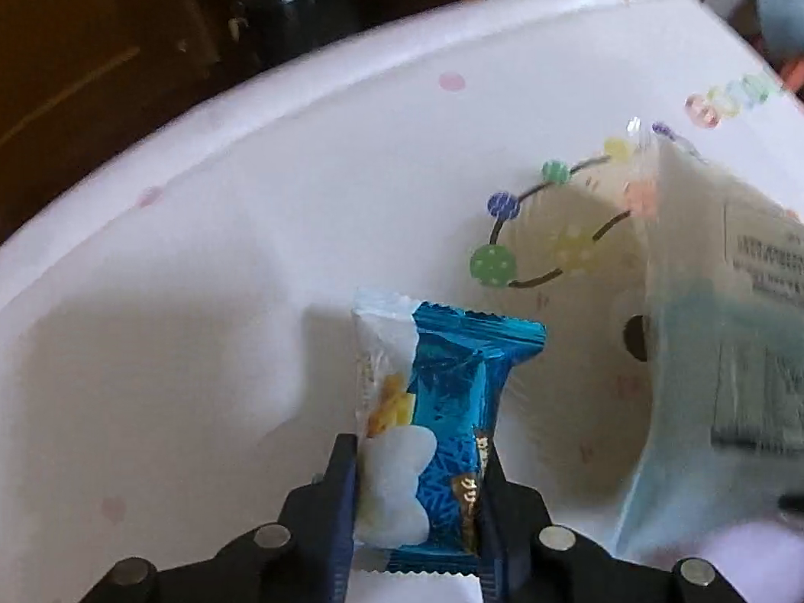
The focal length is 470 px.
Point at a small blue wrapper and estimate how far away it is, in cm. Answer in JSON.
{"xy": [436, 366], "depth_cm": 11.4}
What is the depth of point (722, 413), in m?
0.109
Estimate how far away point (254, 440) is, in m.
0.160
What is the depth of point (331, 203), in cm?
18.3
